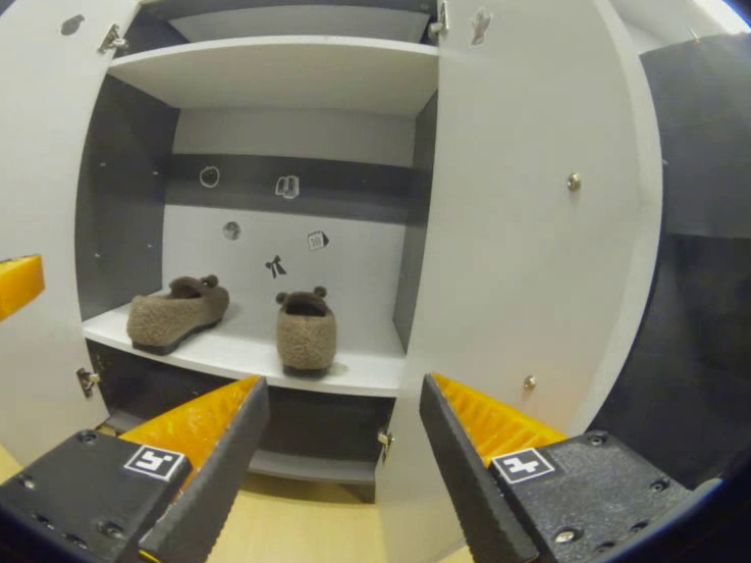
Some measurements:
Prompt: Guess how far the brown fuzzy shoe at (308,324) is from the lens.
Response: about 35.3 cm

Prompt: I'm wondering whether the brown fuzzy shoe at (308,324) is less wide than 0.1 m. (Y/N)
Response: Y

